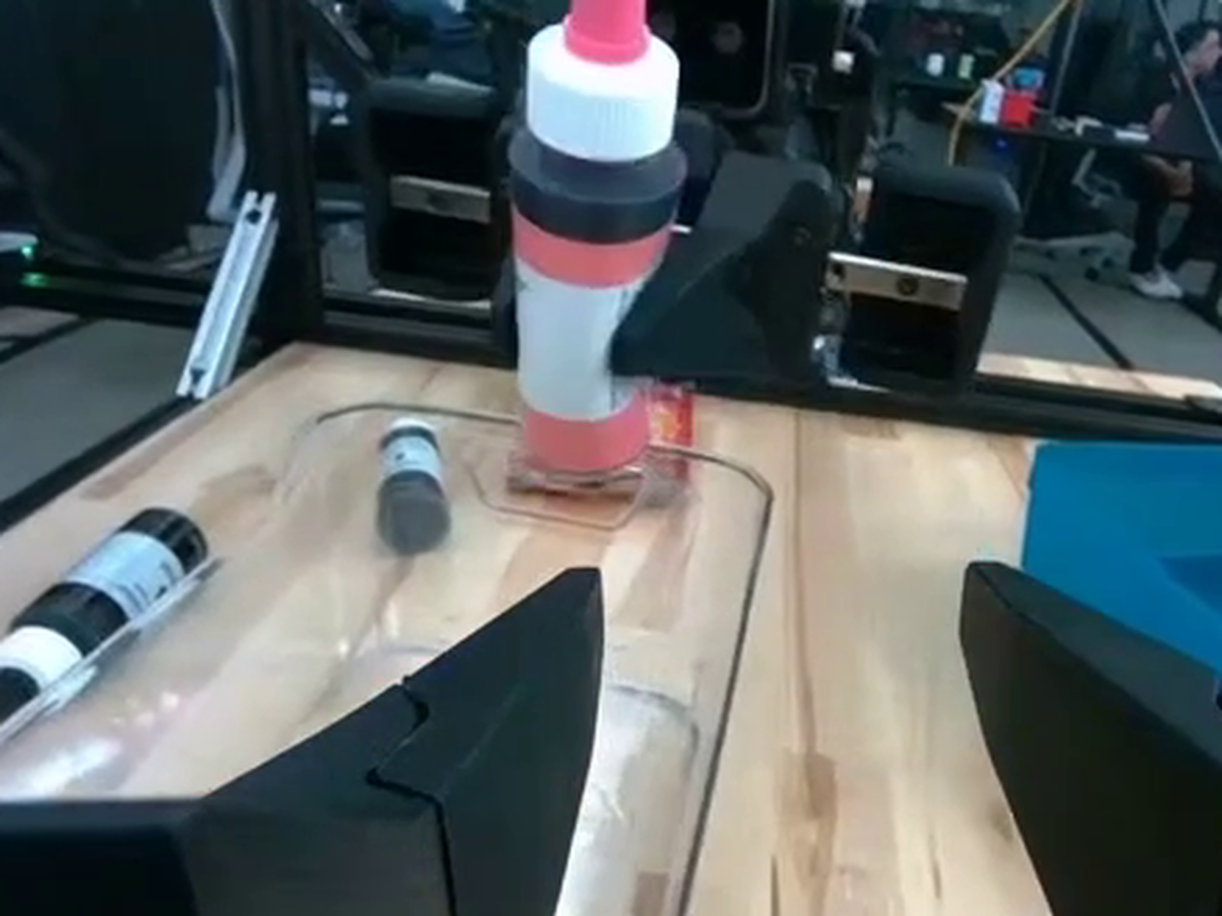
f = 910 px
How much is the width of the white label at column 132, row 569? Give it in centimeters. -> Around 3.2 centimeters across.
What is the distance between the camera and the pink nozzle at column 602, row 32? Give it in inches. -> Roughly 6.0 inches from the viewpoint.
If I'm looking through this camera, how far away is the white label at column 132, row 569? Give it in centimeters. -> 35.4 centimeters.
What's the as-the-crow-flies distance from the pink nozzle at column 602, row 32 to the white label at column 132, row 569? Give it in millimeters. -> Close to 316 millimeters.
